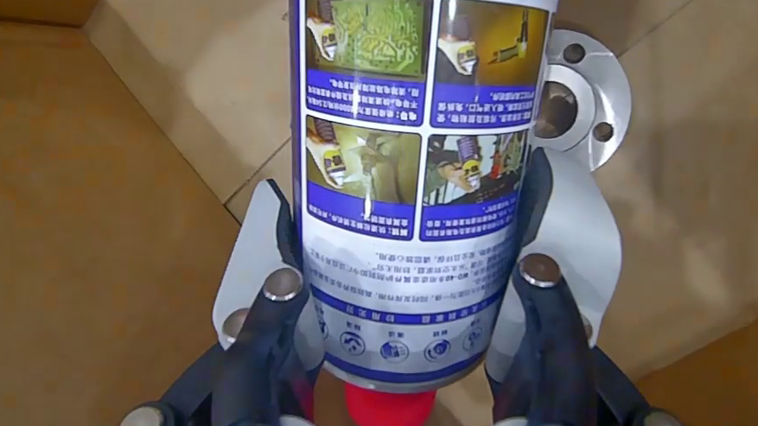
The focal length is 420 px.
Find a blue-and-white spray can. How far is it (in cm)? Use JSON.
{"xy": [432, 7], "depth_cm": 7.3}
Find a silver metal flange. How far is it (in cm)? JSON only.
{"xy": [582, 99], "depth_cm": 15.6}
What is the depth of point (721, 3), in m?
0.14
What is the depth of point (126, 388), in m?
0.12
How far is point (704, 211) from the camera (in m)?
0.16
